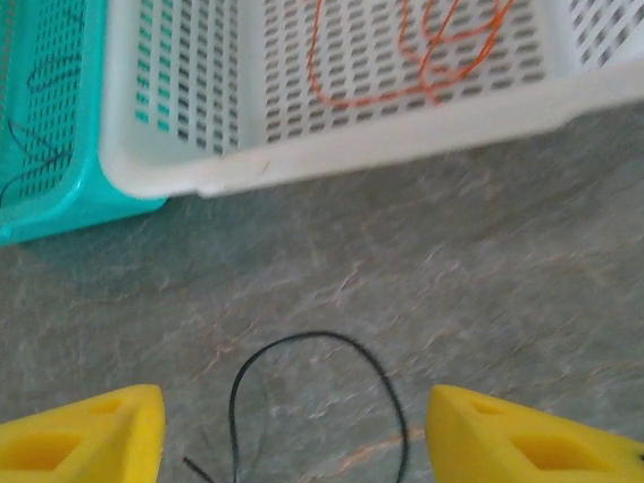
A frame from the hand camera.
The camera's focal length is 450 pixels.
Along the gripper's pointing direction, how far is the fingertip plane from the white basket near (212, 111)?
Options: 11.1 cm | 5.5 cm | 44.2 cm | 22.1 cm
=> 22.1 cm
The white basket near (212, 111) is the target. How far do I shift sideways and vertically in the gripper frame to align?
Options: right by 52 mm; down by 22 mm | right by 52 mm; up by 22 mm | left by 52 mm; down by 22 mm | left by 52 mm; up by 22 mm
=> left by 52 mm; up by 22 mm
